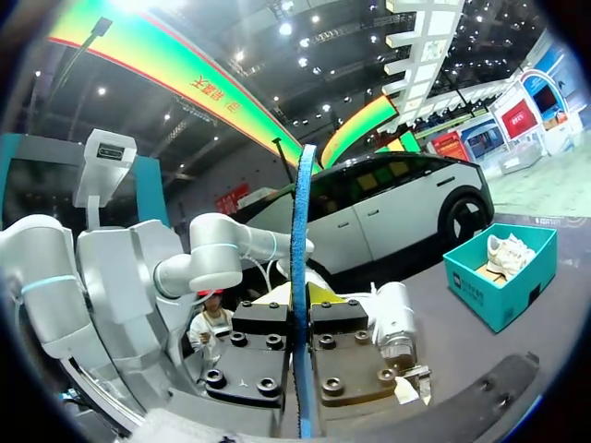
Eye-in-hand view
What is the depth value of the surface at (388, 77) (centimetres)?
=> About 527.4 centimetres.
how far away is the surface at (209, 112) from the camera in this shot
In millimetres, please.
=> It's about 4416 millimetres away.
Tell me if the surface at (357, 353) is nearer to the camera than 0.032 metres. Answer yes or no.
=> no
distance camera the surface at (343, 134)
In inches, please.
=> About 243.1 inches.
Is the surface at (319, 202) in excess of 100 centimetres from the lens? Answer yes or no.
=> yes
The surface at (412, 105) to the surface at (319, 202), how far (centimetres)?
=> Roughly 650.6 centimetres.
